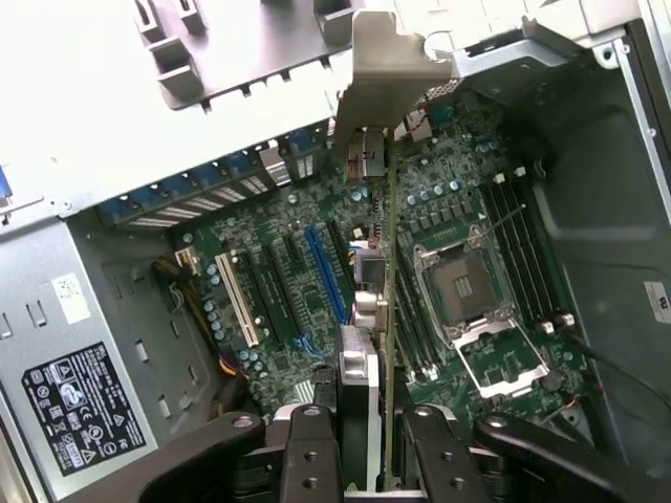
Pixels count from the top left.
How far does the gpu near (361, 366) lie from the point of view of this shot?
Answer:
~5.0 inches
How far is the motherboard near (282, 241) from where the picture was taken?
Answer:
~14.7 inches
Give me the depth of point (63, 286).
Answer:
~8.9 inches
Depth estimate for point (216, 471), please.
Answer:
~3.6 inches
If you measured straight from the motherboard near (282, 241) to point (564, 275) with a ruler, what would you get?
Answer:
~10.4 inches
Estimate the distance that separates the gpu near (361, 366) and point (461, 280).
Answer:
~10.9 inches
